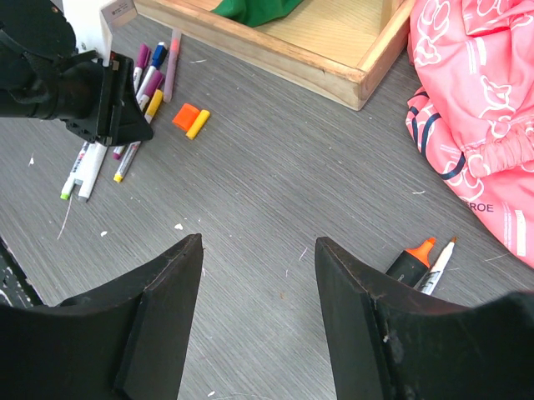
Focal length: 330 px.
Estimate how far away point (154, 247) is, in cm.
39.6
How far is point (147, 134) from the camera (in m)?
0.430
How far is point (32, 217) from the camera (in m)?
0.458
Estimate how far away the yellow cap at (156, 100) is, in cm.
46.4
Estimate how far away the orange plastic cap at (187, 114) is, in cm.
43.2
